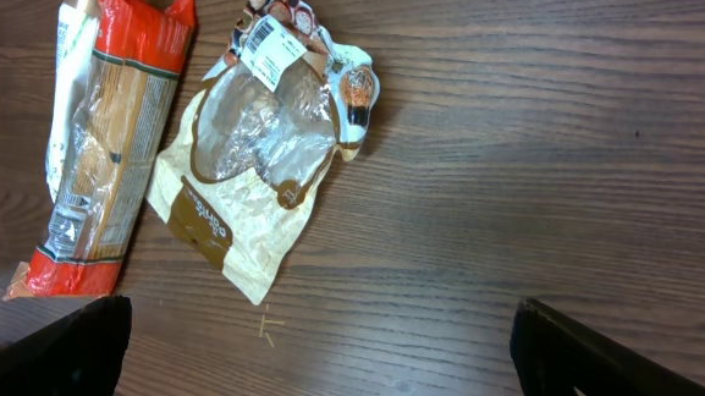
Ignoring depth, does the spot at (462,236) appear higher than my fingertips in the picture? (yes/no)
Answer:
Yes
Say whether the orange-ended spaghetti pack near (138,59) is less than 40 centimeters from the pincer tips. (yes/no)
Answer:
Yes
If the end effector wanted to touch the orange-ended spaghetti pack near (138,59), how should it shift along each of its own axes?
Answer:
14.0 centimeters to the left, 2.5 centimeters up, 24.1 centimeters forward
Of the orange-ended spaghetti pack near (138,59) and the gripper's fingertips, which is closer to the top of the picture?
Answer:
The orange-ended spaghetti pack near (138,59)
